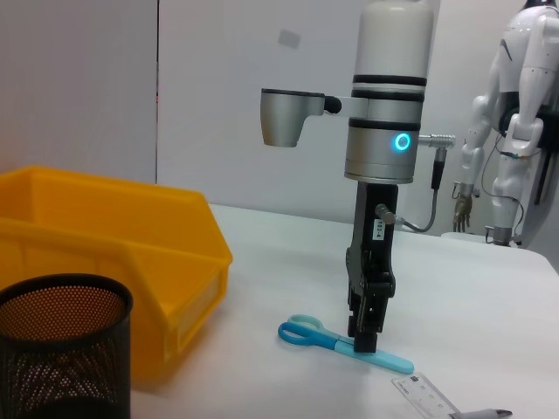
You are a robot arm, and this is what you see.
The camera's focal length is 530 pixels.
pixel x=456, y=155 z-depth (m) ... 2.41
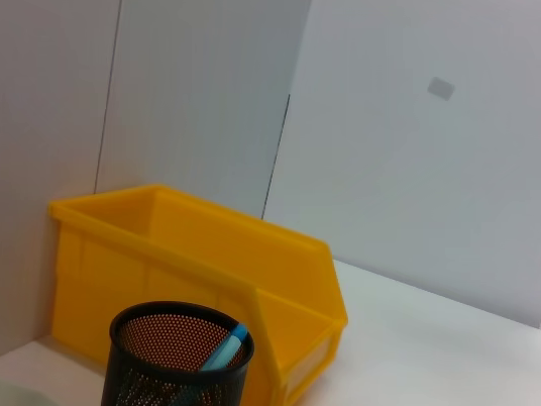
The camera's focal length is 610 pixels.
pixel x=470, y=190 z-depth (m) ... 0.81
